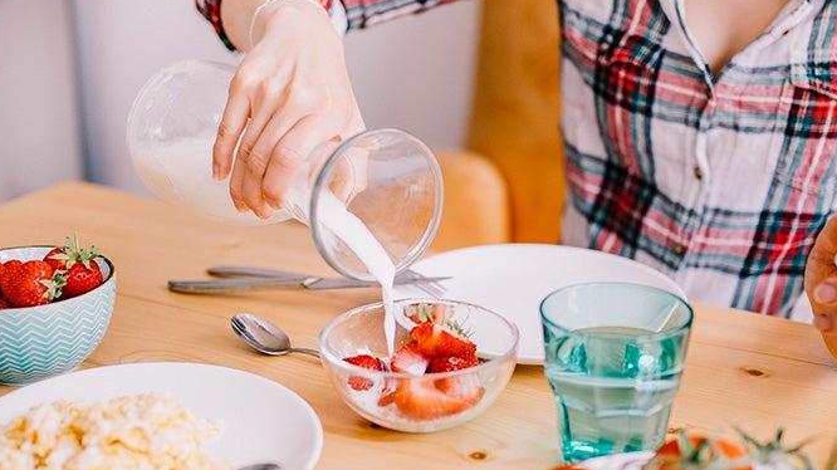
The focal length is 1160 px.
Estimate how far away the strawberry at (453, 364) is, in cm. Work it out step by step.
Edge pixels: (427, 366), (481, 363)
Physical span: about 3.6 cm
Span in pixels = sqrt((481 - 427)^2 + (366 - 363)^2) = 54 px
Distance = focal length * physical span / span in pixels = 1160 * 3.6 / 54 = 77.3 cm
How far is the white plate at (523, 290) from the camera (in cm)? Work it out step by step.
Edge pixels: (441, 294), (683, 294)
Physical span: about 22.4 cm
Span in pixels = 683 - 441 = 242 px
Distance = focal length * physical span / span in pixels = 1160 * 22.4 / 242 = 107.4 cm
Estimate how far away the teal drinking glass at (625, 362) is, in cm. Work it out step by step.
Edge pixels: (613, 282), (613, 455)
Physical span: about 10.8 cm
Span in pixels = 455 - 282 = 173 px
Distance = focal length * physical span / span in pixels = 1160 * 10.8 / 173 = 72.4 cm
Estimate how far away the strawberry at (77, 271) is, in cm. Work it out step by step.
Edge pixels: (71, 236), (71, 298)
Physical span: about 4.8 cm
Span in pixels = 298 - 236 = 62 px
Distance = focal length * physical span / span in pixels = 1160 * 4.8 / 62 = 89.8 cm
